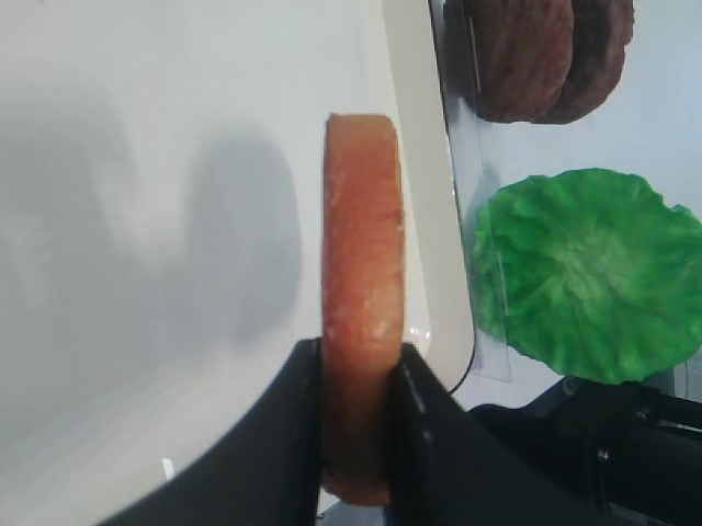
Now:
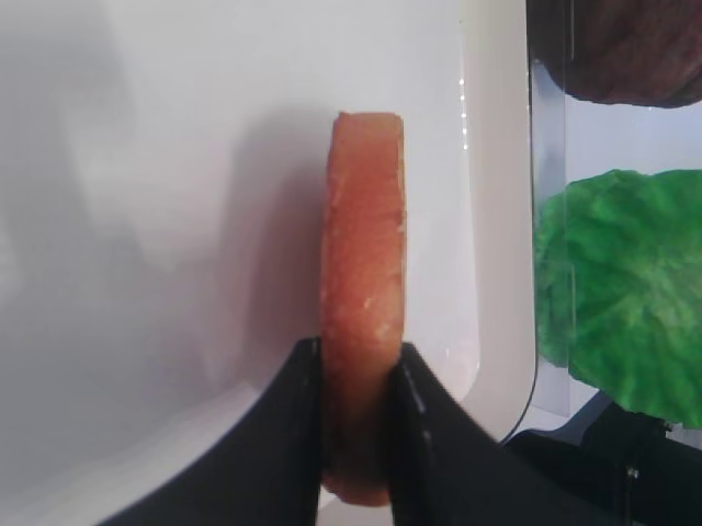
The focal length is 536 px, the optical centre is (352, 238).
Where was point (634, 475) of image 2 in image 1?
[604, 456]
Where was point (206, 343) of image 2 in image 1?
[198, 297]
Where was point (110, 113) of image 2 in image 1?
[129, 139]
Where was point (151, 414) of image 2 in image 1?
[159, 345]
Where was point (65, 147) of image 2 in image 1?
[101, 160]
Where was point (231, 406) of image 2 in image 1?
[218, 346]
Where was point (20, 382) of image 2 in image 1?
[72, 312]
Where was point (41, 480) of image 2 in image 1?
[84, 381]
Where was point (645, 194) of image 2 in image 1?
[551, 191]
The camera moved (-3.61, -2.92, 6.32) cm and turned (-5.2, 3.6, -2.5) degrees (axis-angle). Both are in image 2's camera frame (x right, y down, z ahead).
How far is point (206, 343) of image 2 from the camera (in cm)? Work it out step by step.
In image 1: (198, 297)
Lens distortion: small
With the camera's turn undone = (198, 297) rotated by (5.2, -3.6, 2.5) degrees = (160, 241)
Disparity in y = 241 − 343 = -102 px
Pixels from centre = 241 − 238 = 3 px
Depth = (focal length × move down − pixels from centre × move ahead) ÷ disparity = (536 × (-2.92) − 3 × 6.32) ÷ (-102) = (-1565.12 − 18.96) ÷ (-102) = -1584.08 ÷ (-102) = 15.5 cm
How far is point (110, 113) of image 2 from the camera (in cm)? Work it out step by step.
In image 1: (129, 139)
Lens distortion: small
With the camera's turn undone = (129, 139) rotated by (5.2, -3.6, 2.5) degrees = (89, 73)
Disparity in y = 73 − 113 = -40 px
Pixels from centre = 73 − 238 = -165 px
Depth = (focal length × move down − pixels from centre × move ahead) ÷ disparity = (536 × (-2.92) − (-165) × 6.32) ÷ (-40) = (-1565.12 − (-1042.8)) ÷ (-40) = -522.32 ÷ (-40) = 13.1 cm
